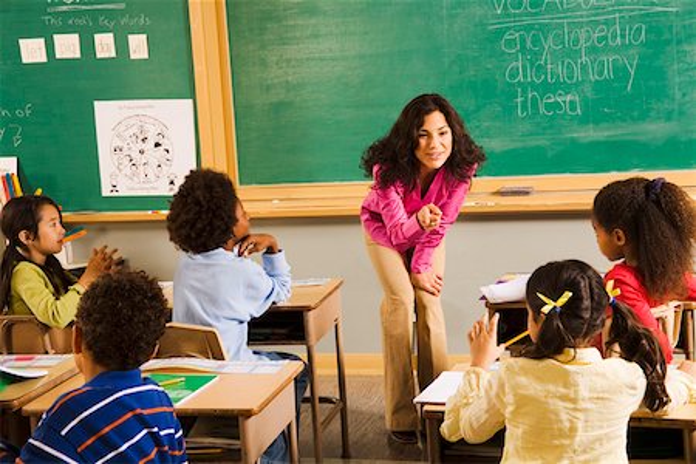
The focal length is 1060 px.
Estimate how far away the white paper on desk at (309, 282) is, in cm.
409.8
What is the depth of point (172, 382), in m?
2.719
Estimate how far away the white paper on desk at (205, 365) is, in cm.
285.2
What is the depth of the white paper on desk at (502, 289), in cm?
343.6
